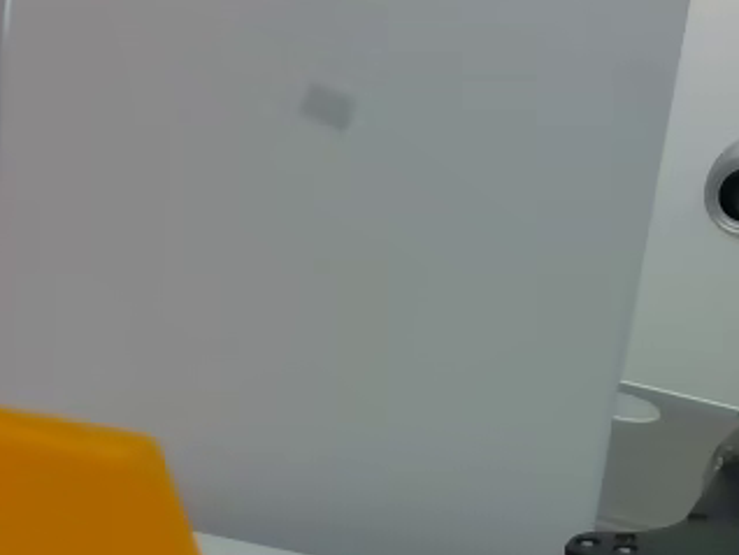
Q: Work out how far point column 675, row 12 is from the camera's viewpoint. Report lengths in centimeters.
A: I'd estimate 85.1 cm.
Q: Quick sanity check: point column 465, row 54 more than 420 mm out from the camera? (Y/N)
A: Y
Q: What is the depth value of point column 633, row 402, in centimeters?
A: Depth: 179.7 cm.
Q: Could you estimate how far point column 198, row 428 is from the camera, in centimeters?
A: Somewhere near 88.6 cm.
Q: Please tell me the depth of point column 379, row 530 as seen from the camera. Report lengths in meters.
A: Around 0.882 m.
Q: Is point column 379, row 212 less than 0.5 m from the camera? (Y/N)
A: N
